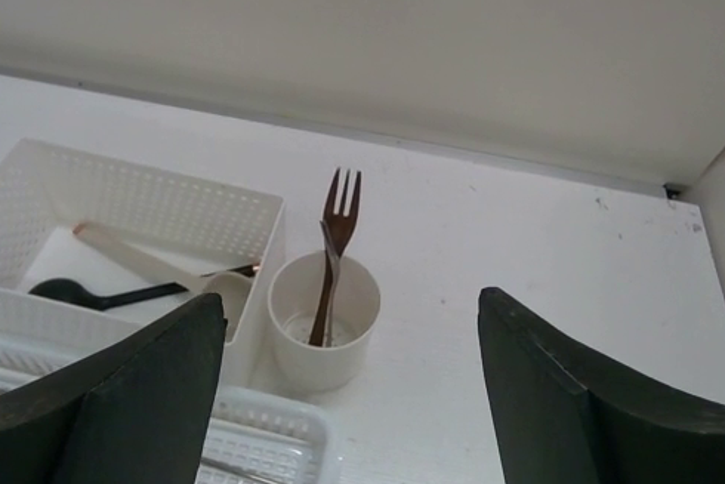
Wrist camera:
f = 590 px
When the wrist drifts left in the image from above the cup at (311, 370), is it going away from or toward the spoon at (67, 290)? toward
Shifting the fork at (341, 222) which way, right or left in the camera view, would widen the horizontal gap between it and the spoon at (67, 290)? right
